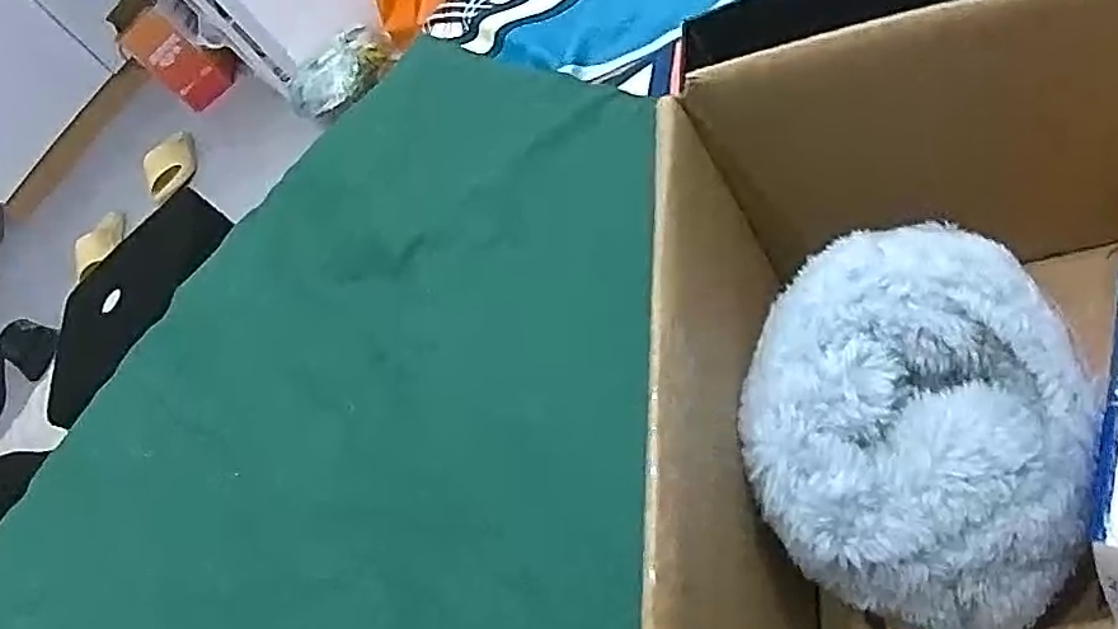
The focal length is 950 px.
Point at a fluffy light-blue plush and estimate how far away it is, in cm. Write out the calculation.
Position in the image: (919, 412)
Opposite edges: (817, 581), (1038, 290)
Size in pixels = √((1038 − 817)² + (581 − 290)²) = 365 px
True size ≈ 7.6 cm
Distance from the camera = focal length × true size / size in pixels = 950 × 7.6 / 365 = 19.8 cm
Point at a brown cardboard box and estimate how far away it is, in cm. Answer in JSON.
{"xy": [1018, 114], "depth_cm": 22.0}
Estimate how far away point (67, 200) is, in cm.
204.8
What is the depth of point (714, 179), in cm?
23.7
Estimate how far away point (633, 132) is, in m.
0.396
